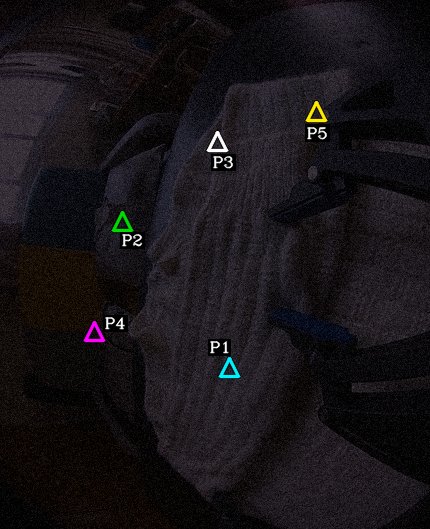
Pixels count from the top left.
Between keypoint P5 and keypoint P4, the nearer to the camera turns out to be keypoint P5.
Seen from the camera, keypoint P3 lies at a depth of 186 mm.
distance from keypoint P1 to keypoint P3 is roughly 213 mm
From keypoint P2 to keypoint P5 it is 674 mm.
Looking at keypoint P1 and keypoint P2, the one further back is keypoint P2.
